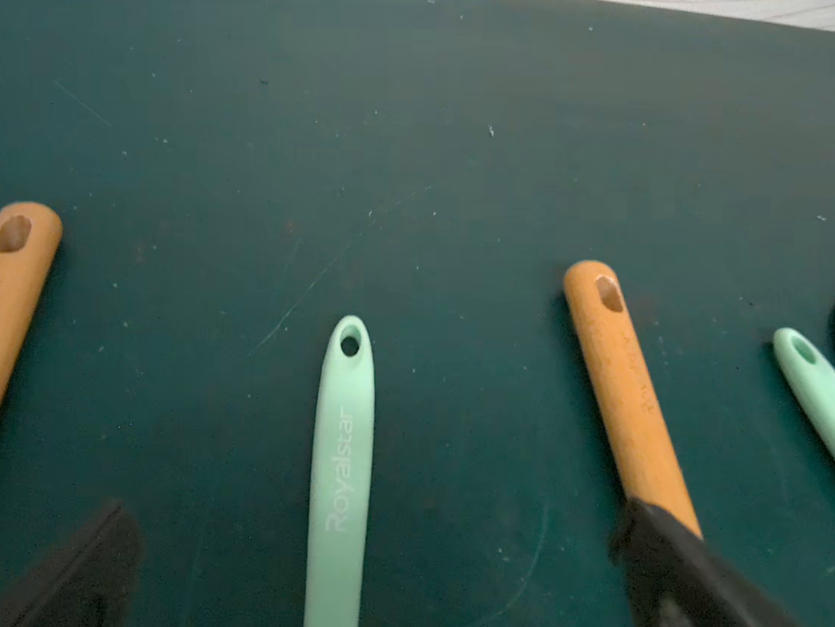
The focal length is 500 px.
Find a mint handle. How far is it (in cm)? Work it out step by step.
Location: (341, 474)
Opposite edges: (309, 512), (368, 515)
Size in the image = sqrt((368 - 309)^2 + (515 - 512)^2) = 59 px
True size ≈ 1.7 cm
Distance from the camera = focal length * true size / size in the image = 500 * 1.7 / 59 = 14.4 cm
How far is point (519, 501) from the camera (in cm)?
16.2
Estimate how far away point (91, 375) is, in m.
0.170
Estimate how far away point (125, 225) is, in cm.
21.1
